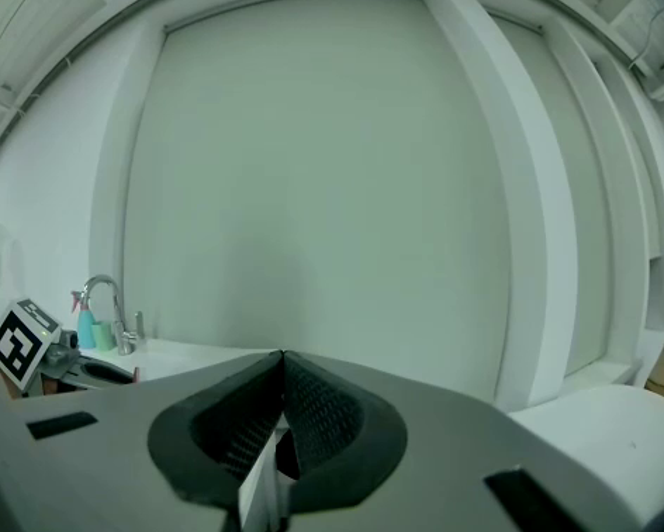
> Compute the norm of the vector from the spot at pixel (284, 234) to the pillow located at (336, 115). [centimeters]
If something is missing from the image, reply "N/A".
N/A
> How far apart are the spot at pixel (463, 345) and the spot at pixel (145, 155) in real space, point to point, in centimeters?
148.7
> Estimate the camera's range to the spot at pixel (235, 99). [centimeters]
65.5
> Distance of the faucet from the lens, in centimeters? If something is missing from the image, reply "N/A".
44.5
